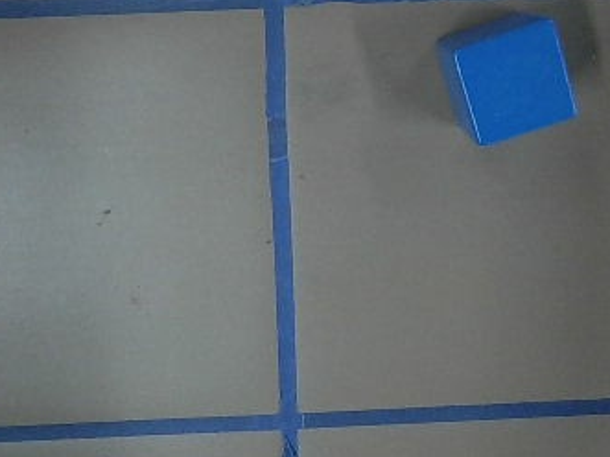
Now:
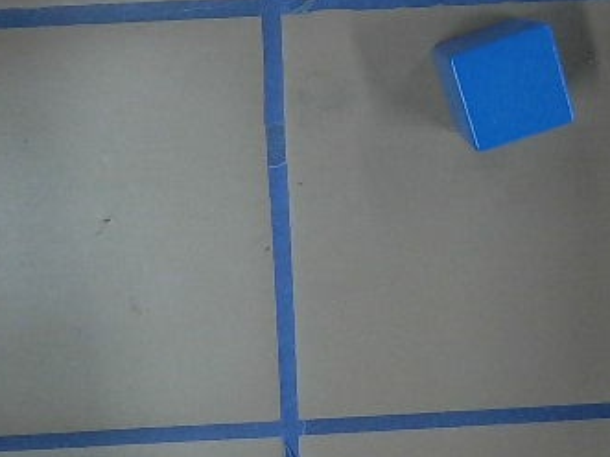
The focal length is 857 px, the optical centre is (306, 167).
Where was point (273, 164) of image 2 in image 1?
[275, 157]
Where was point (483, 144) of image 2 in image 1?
[486, 139]
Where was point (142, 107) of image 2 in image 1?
[144, 99]
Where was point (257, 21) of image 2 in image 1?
[259, 13]
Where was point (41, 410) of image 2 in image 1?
[40, 401]
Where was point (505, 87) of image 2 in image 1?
[508, 82]
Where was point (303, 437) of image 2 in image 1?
[302, 430]
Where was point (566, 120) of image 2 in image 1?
[569, 115]
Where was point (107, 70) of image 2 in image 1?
[109, 62]
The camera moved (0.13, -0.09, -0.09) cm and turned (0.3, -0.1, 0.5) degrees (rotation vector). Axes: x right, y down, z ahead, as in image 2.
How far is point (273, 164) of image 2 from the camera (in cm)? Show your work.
Match in image 1: (275, 157)
Lens distortion: small
Without the rotation = (275, 157) rotated by (-0.3, 0.1, -0.5) degrees = (276, 162)
Parallax in x = 276 - 273 = 3 px, too small to triangulate
Estimated depth ≈ 45.9 cm
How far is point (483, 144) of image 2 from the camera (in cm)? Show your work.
Match in image 1: (486, 139)
Lens distortion: small
Without the rotation = (486, 139) rotated by (-0.3, 0.1, -0.5) degrees = (487, 142)
Parallax in x = 487 - 483 = 4 px, too small to triangulate
Estimated depth ≈ 41.4 cm
